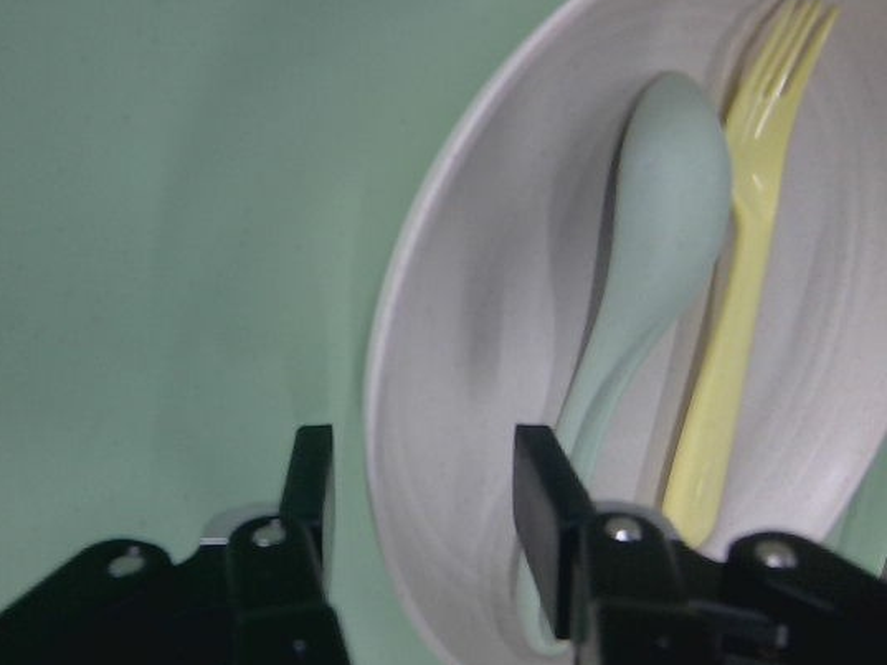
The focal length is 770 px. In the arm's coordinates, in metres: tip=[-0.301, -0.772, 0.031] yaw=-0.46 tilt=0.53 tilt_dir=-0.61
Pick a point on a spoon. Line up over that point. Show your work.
Spoon: at (673, 187)
Spot straight below the gripper: (392, 446)
Offset right in the image ≈ 0.069 m
Offset up in the image ≈ 0.053 m
Image right, in the arm's axes = (cos(yaw), sin(yaw)) = (cos(-0.46), sin(-0.46)) = (0.896, -0.444)
Image up, in the arm's axes = (-sin(yaw), cos(yaw)) = (0.444, 0.896)
Move = offset right × image right + offset up × image up = 0.069 × (0.896, -0.444) + 0.053 × (0.444, 0.896) = (0.085, 0.017) m
Goal = tip + move = (-0.301, -0.772) + (0.085, 0.017) = (-0.216, -0.755) m
Length of the move = √(0.085² + 0.017²) = 0.087 m
Already lined up (within 0.02 m)? 0.087 ≥ 0.02, so no
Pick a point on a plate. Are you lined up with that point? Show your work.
Plate: at (488, 294)
Spot straight below the gripper: (392, 446)
Offset right in the image ≈ 0.027 m
Offset up in the image ≈ 0.030 m
Image right, in the arm's axes = (cos(yaw), sin(yaw)) = (cos(-0.46), sin(-0.46)) = (0.896, -0.444)
Image up, in the arm's axes = (-sin(yaw), cos(yaw)) = (0.444, 0.896)
Move = offset right × image right + offset up × image up = 0.027 × (0.896, -0.444) + 0.030 × (0.444, 0.896) = (0.038, 0.015) m
Goal = tip + move = (-0.301, -0.772) + (0.038, 0.015) = (-0.263, -0.757) m
Length of the move = √(0.038² + 0.015²) = 0.041 m
Lined up (within 0.02 m)? 0.041 ≥ 0.02, so no
